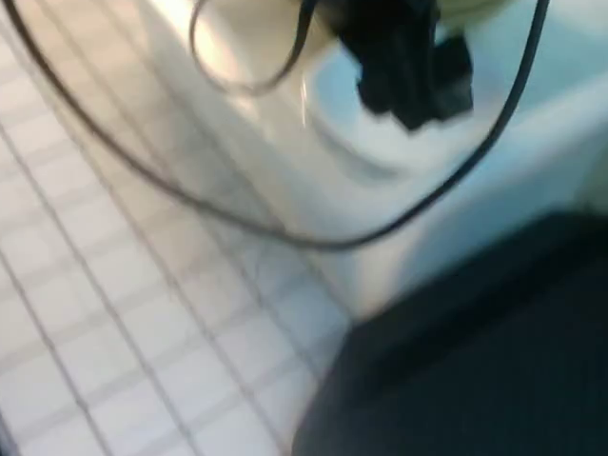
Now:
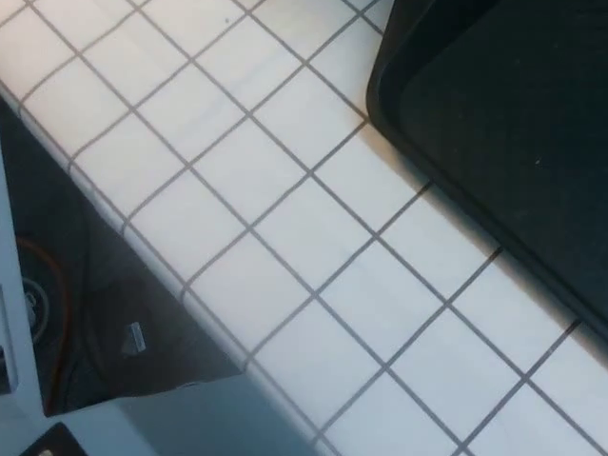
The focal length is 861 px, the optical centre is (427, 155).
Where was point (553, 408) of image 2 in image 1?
out of view
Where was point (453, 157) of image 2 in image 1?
out of view
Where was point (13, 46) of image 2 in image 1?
out of view
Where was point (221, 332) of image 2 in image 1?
out of view
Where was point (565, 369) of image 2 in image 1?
out of view
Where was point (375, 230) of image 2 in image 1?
out of view
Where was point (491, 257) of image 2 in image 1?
out of view
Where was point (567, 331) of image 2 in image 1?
out of view
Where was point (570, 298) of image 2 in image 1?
out of view
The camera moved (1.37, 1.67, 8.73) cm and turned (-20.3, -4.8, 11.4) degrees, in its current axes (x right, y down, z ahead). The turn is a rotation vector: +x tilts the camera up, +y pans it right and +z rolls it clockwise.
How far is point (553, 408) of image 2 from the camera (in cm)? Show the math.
In image 1: out of view, so can't triangulate
Depth by eye ≈ 37.1 cm
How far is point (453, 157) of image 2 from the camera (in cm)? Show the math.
In image 1: out of view, so can't triangulate
Depth by eye ≈ 41.5 cm
